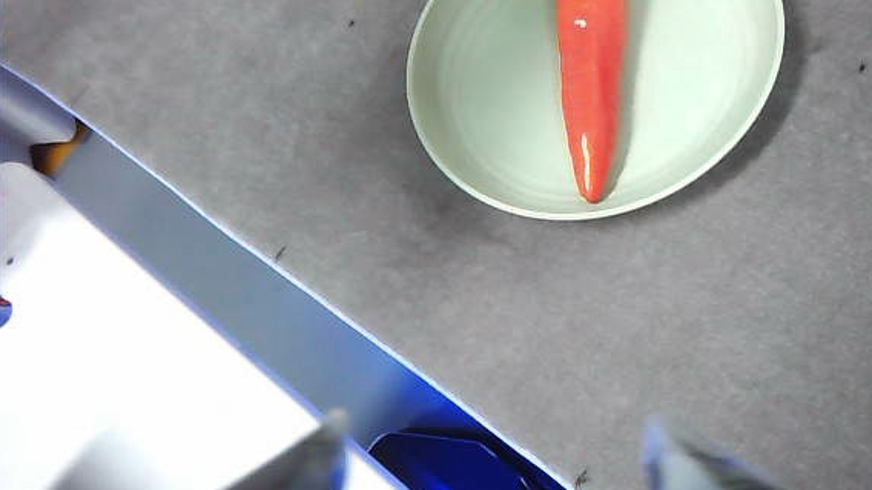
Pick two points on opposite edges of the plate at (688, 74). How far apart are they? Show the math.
Real size ≈ 19.3 cm
Edge pixels: (407, 78), (776, 78)
Size in pixels = 776 - 407 = 369 px
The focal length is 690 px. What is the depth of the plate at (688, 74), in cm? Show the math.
Distance = focal length * real size / size in pixels = 690 * 19.3 / 369 = 36.1 cm
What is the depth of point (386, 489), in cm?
34.9
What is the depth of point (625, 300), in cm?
34.5
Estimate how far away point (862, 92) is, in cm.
34.3
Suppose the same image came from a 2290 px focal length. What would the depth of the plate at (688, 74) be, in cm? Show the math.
Distance = focal length * real size / size in pixels = 2290 * 19.3 / 369 = 119.8 cm
